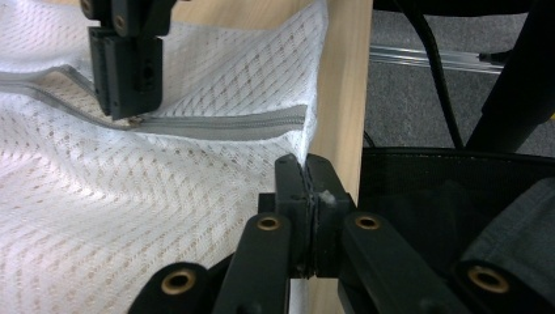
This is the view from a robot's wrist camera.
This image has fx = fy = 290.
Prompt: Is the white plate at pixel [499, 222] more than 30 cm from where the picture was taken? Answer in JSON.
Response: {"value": null}

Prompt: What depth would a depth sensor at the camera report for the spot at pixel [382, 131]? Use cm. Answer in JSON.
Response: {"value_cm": 92.2}

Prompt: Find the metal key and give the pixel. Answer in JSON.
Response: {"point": null}

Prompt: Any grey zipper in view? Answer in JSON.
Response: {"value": true}

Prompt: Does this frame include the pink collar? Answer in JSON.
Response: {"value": false}

